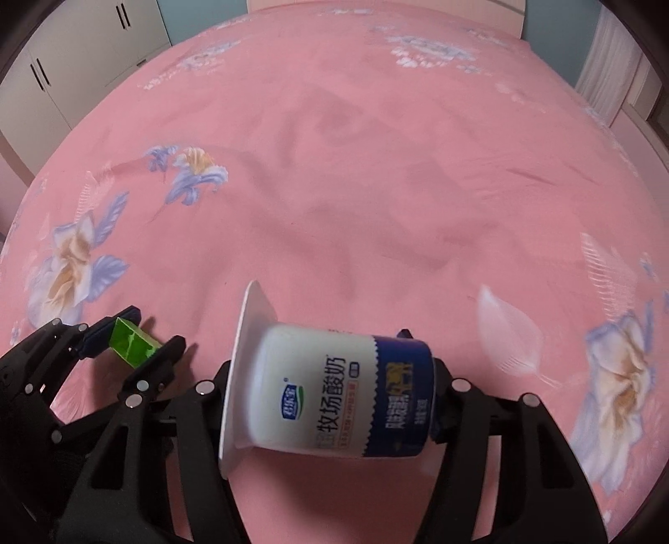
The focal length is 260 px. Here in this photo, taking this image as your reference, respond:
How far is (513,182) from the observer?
0.604ft

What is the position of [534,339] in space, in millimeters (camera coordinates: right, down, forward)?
(134, 43, 126)

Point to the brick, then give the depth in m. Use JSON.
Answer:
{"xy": [133, 346], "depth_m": 0.119}

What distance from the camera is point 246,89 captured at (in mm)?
276

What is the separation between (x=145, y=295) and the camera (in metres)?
0.15

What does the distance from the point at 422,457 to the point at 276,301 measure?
126 millimetres

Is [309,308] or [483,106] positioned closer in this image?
[309,308]

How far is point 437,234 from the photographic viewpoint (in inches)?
6.54

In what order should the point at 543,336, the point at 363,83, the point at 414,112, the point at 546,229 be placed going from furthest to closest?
the point at 363,83 → the point at 414,112 → the point at 546,229 → the point at 543,336

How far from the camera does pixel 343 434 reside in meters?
0.06

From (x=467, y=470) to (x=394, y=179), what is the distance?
0.19m

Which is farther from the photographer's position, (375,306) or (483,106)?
(483,106)

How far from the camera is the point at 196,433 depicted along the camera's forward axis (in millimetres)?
54

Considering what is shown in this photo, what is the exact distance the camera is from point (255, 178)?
0.19 metres

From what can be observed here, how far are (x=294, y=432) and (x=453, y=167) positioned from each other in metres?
0.23

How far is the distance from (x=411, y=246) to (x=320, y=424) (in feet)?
0.42

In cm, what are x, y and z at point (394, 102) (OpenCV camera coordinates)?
(7.2, -19.9, 24.3)

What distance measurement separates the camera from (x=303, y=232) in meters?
0.17
